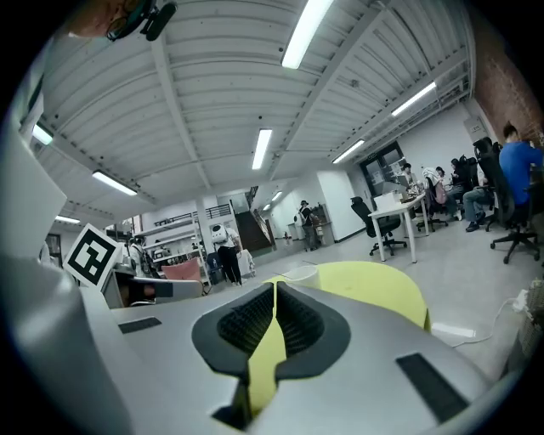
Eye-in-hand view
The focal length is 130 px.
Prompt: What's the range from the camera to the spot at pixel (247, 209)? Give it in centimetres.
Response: Roughly 512.8 cm.

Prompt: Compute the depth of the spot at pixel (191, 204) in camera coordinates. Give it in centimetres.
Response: That's 494.4 cm.

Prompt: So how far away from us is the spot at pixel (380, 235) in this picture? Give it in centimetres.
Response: It's about 164.9 cm away.

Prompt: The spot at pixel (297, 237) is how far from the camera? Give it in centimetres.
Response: The camera is 508.4 cm from the spot at pixel (297, 237).

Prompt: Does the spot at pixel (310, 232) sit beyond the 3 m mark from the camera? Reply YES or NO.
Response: YES

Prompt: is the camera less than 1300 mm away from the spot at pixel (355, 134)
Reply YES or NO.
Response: NO

